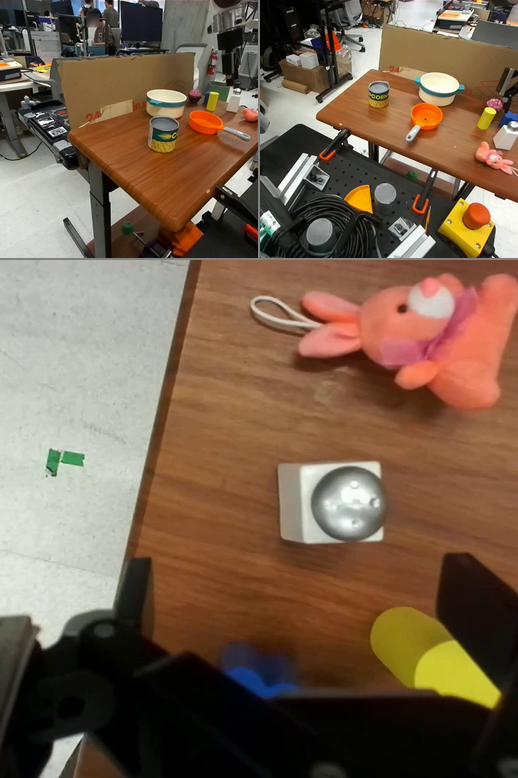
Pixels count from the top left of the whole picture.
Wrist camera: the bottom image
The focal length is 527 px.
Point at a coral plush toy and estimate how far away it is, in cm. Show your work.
Pixel: (420, 328)
Endpoints: (301, 341), (507, 341)
Span in the image = 507 - 301 = 206 px
True span ≈ 8.4 cm
Depth = focal length · true span / span in the image = 527 · 8.4 / 206 = 21.5 cm
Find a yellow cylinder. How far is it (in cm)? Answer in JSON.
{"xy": [422, 652], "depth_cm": 19.0}
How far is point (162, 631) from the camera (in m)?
0.261
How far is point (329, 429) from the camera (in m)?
0.251
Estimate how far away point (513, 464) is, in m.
0.245
